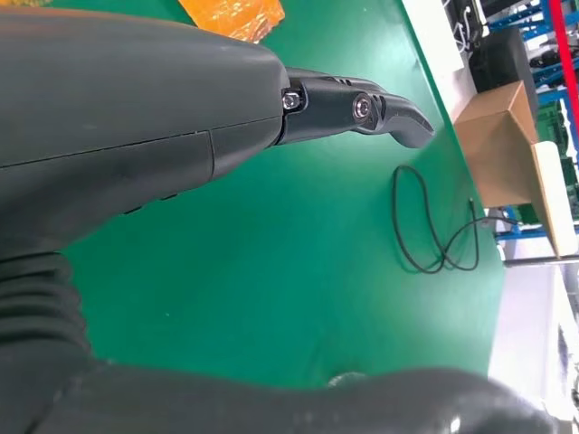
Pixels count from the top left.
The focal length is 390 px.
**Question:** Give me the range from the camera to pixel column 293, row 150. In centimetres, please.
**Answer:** It's 42.2 cm away.

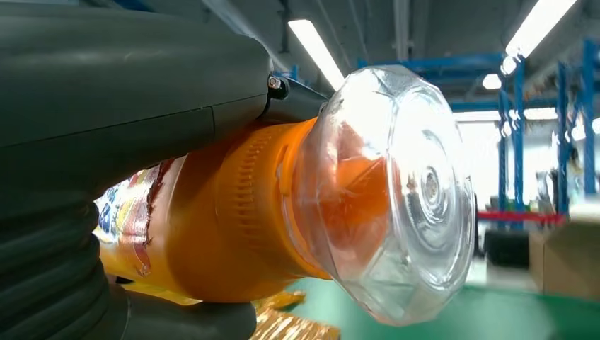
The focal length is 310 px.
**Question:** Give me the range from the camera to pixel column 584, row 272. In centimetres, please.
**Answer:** It's 59.0 cm away.

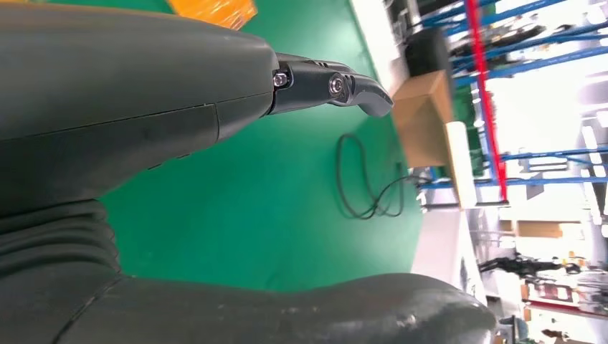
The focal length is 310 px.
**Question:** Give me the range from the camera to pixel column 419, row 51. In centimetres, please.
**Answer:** It's 93.0 cm away.

